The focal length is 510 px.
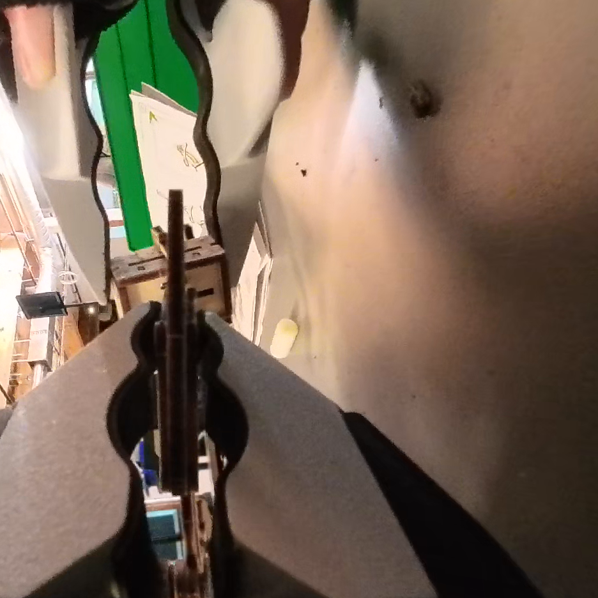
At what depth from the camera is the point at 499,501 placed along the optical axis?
3.49 inches

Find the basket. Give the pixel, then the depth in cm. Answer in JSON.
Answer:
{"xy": [200, 273], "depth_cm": 15.8}

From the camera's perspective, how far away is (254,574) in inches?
2.56

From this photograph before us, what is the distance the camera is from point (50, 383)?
0.09 meters

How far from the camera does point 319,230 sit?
0.18m

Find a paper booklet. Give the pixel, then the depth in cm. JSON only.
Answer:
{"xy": [167, 137], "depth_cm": 37.1}

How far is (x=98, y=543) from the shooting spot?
0.06 m

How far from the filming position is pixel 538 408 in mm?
79

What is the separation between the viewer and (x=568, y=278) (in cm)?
7.3

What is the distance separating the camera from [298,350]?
8.88 inches
